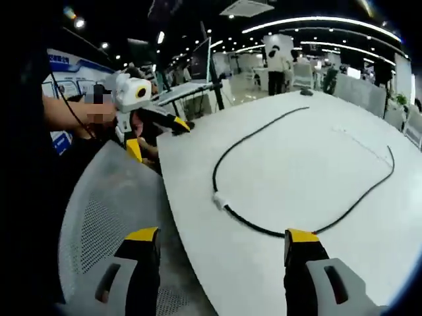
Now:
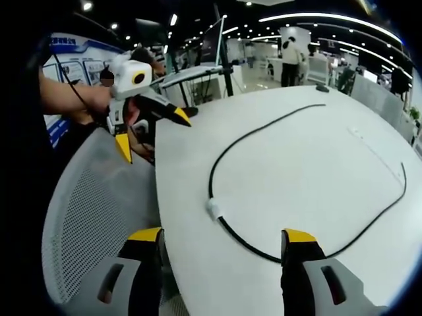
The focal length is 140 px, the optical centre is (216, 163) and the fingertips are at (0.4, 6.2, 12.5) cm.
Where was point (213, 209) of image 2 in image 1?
[219, 200]
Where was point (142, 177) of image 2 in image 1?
[150, 186]
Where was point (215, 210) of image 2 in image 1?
[221, 201]
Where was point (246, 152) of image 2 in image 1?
[242, 156]
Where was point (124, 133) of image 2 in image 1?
[134, 138]
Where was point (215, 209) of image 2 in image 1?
[221, 200]
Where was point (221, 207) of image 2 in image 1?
[226, 198]
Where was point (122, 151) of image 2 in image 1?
[134, 154]
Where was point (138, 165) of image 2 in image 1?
[145, 176]
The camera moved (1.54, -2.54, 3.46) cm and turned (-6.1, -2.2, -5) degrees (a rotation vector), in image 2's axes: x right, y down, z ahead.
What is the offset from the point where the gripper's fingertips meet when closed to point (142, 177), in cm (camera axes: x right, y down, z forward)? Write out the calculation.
In image 1: (150, 186)
Lens distortion: too large to triangulate
Estimated depth ≈ 28.7 cm
Right of the camera ≈ -17.2 cm
Down from the camera ≈ 3.2 cm
From the fingertips = (right, down, depth) - fingertips = (-17.2, 3.2, 28.7) - (0.4, 6.2, 12.5) = (-17.6, -3.0, 16.2) cm
If I closed now, would that point be between the fingertips? no
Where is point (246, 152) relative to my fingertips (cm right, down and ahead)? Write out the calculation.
In image 1: (242, 156)
Lens distortion: small
Corrected for the turn = (242, 156) rotated by (6.1, 2.2, 5) degrees = (249, 143)
Shift in y = 143 - 152 = -9 px, too small to triangulate
Estimated depth ≈ 30.2 cm
Right of the camera = (x - centre x) * depth / focal length = (246 - 216) * 30.2 / 140 = 6.5 cm
Down from the camera = (y - centre y) * depth / focal length = (152 - 163) * 30.2 / 140 = -2.4 cm
From the fingertips = (right, down, depth) - fingertips = (6.5, -2.4, 30.2) - (0.4, 6.2, 12.5) = (6.1, -8.6, 17.7) cm
If I closed now, would that point be between the fingertips? no
